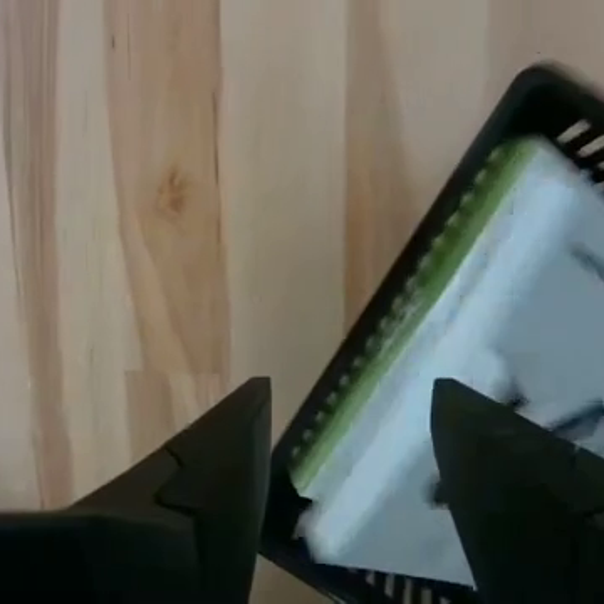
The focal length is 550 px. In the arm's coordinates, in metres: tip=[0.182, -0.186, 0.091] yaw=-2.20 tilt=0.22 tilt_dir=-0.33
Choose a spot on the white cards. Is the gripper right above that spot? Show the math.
White cards: pixel (552, 336)
Where the gripper would land: (348, 333)
Offset right in the image ≈ 0.067 m
Offset up in the image ≈ -0.001 m
Image right, in the arm's axes = (cos(yaw), sin(yaw)) = (cos(-2.20), sin(-2.20)) = (-0.589, -0.808)
Image up, in the arm's axes = (-sin(yaw), cos(yaw)) = (0.808, -0.589)
Move = offset right × image right + offset up × image up = 0.067 × (-0.589, -0.808) + (-0.001) × (0.808, -0.589) = (-0.040, -0.054) m
New position = tip + move = (0.182, -0.186) + (-0.040, -0.054) = (0.142, -0.240) m
Distance to move = √((-0.040)² + (-0.054)²) = 0.067 m
Lined up (within 0.02 m)? 0.067 ≥ 0.02, so no
